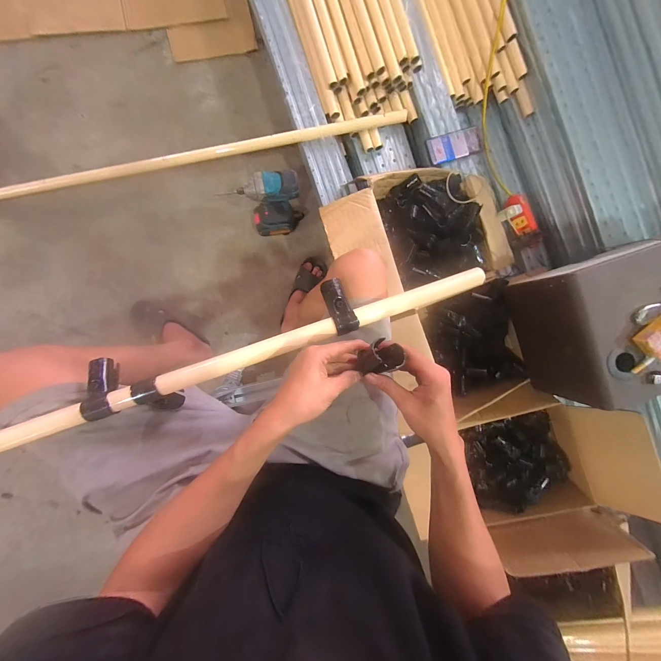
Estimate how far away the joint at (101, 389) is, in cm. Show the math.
Opposite edges: (105, 358), (95, 421)
Real span parallel to the image plane ≈ 8.7 cm
Span in the image = √((105 − 95)² + (421 − 358)²) = 64 px
Focal length ≈ 280 px
Distance = focal length × real span / span in the image = 280 × 8.7 / 64 = 38.1 cm
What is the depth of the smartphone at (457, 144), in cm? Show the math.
Opposite edges: (428, 154), (479, 139)
Real span parallel to the image plane ≈ 14.8 cm
Span in the image = √((479 − 428)² + (154 − 139)²) = 53 px
Distance = focal length × real span / span in the image = 280 × 14.8 / 53 = 78.2 cm
